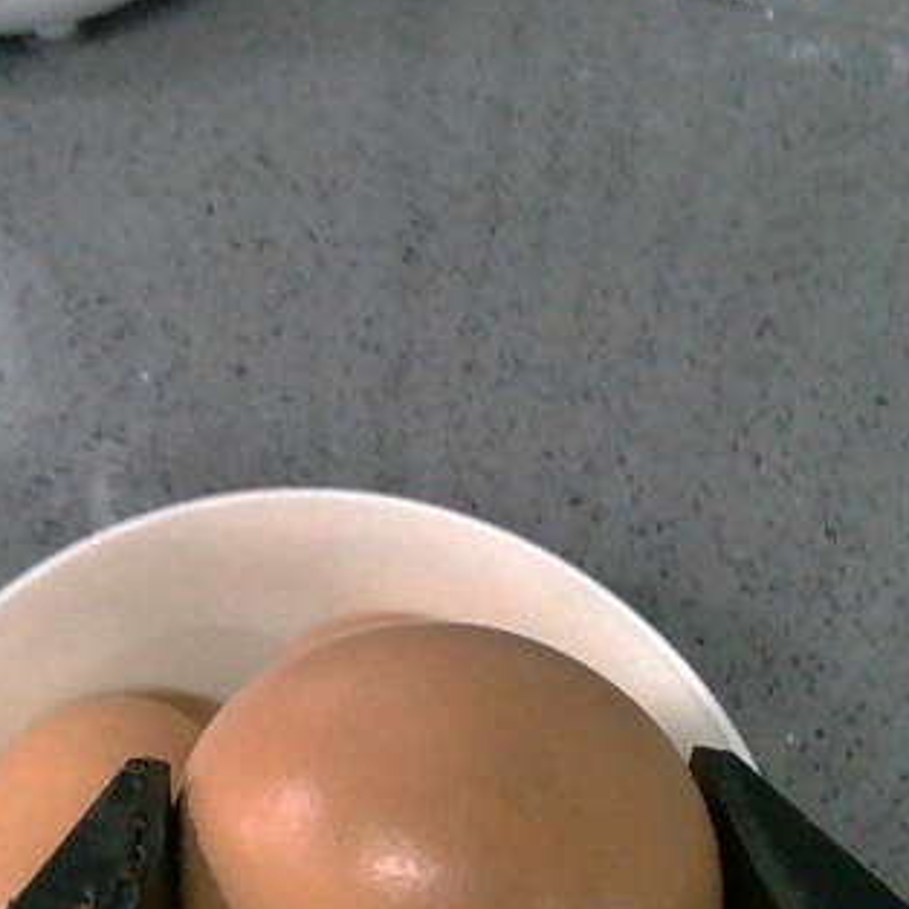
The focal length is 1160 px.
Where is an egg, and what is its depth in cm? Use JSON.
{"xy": [455, 869], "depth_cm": 8.0}
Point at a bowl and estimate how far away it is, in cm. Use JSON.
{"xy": [178, 600], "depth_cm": 16.9}
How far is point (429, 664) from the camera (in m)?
0.091
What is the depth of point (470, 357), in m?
0.251
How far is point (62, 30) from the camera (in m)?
0.319
